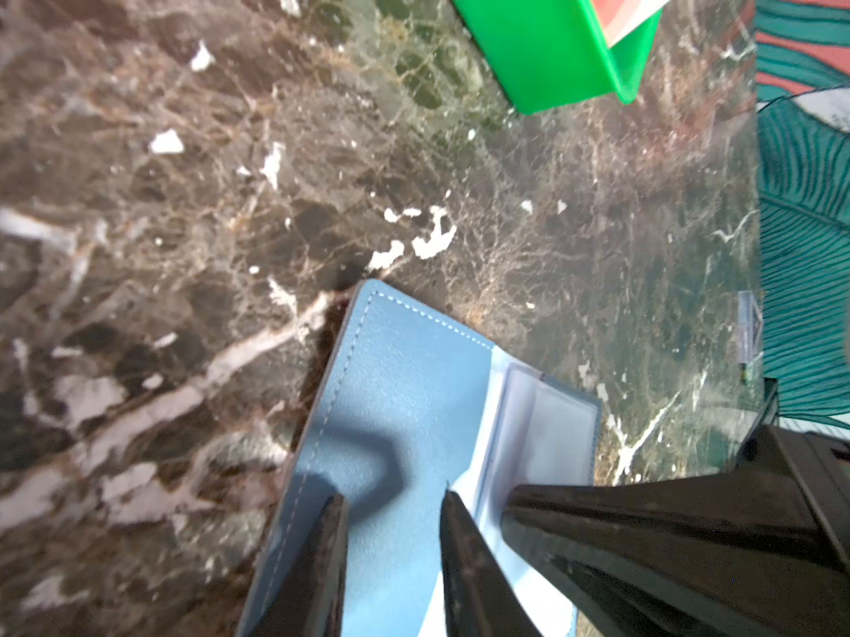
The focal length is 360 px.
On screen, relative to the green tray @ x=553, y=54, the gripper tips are lower.
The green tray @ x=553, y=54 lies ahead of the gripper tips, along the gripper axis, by 8 cm.
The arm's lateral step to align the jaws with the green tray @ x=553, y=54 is 5 cm to the right.
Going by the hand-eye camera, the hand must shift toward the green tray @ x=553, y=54 up.
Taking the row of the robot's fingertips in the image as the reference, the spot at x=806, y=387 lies above it.
